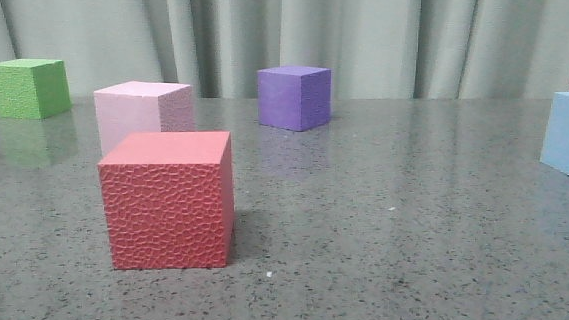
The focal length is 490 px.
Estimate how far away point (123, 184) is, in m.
0.246
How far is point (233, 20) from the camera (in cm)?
67.8
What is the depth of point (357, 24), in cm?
69.2
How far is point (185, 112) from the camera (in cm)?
44.7
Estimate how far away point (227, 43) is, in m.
0.688
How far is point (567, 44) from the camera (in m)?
0.711
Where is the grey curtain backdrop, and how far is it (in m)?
(376, 39), 0.676 m
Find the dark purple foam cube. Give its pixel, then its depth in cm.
(297, 99), 51.8 cm
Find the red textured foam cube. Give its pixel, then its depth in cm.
(169, 196), 25.0 cm
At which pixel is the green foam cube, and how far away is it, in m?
(20, 89), 0.561 m
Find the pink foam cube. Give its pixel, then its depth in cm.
(136, 107), 41.0 cm
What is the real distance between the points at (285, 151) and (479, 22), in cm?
34.2
